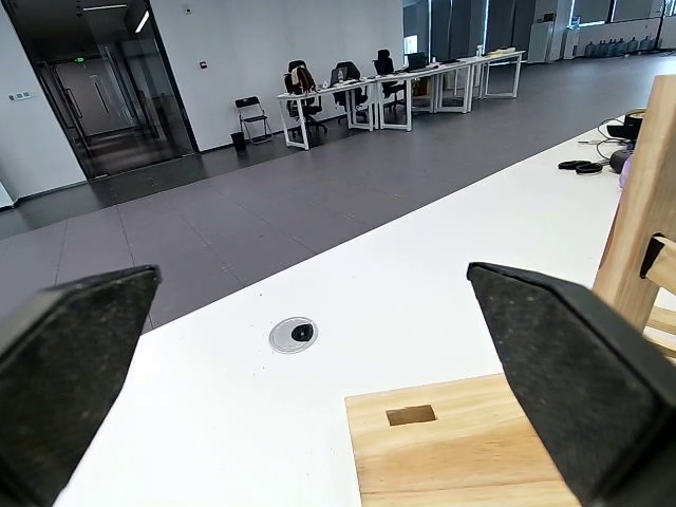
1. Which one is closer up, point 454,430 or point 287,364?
Point 454,430
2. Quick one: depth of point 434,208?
28.2 in
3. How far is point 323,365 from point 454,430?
6.2 in
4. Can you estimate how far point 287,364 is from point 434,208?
20.0 in
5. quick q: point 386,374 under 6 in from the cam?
No
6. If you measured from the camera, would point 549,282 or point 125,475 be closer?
Point 549,282
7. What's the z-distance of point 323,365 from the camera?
14.1 in
